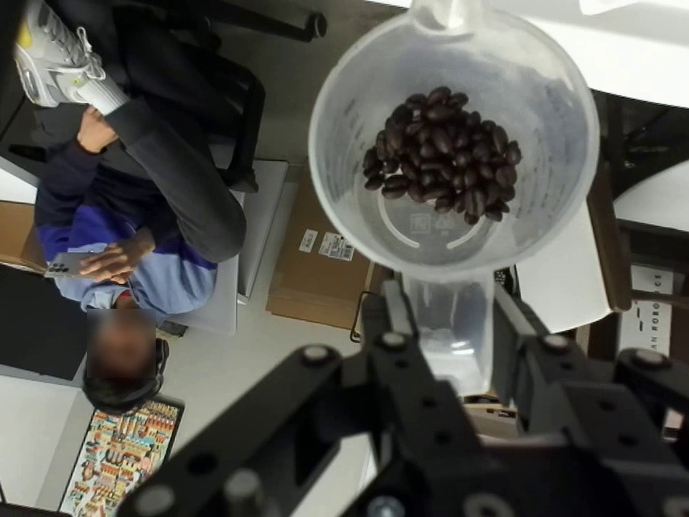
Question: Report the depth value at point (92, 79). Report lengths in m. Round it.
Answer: 0.9 m.

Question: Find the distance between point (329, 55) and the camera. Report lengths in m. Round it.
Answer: 1.7 m.

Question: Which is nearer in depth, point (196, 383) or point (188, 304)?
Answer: Point (188, 304).

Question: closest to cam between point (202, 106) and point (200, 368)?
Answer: Point (202, 106).

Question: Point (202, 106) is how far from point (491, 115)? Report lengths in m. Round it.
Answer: 1.1 m.

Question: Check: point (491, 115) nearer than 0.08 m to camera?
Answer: No.

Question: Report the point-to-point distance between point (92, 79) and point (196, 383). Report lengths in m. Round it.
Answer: 1.9 m.

